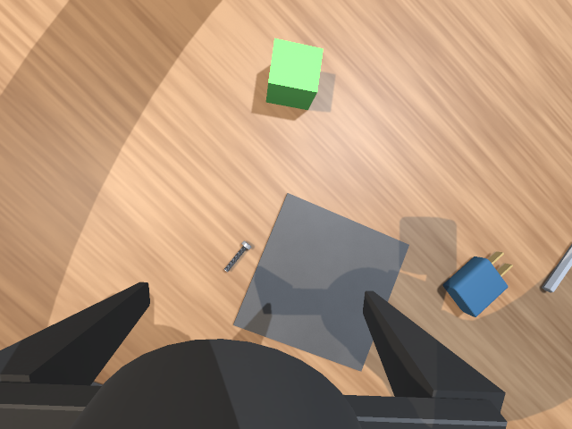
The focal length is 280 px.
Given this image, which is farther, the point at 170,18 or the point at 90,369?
the point at 170,18

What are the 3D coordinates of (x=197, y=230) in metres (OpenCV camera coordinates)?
(-0.065, 0.012, 0.206)

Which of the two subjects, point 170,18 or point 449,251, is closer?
point 170,18

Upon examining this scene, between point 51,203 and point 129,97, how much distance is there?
0.302 ft

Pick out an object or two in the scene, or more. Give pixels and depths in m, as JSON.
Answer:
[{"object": "tile", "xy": [320, 282], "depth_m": 0.213}, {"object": "charger", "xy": [477, 284], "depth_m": 0.216}, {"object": "block", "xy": [294, 74], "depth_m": 0.184}, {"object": "bolt", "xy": [238, 256], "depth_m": 0.205}]

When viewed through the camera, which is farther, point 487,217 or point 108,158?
point 487,217

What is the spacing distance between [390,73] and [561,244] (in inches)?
8.31

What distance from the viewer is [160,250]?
0.203 m

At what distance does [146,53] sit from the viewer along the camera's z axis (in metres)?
0.203

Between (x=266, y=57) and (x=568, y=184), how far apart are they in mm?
282

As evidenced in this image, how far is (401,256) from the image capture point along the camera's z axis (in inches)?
8.72

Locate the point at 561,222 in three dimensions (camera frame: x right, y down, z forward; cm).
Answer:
(24.1, 0.7, 24.4)

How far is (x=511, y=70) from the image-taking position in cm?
23.9

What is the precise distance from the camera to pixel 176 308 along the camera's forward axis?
0.204 metres

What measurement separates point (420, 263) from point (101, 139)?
0.261 metres

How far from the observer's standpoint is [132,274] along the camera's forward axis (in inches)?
7.89

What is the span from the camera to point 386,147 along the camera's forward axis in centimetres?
22.5

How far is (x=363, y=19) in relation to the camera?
0.734 feet
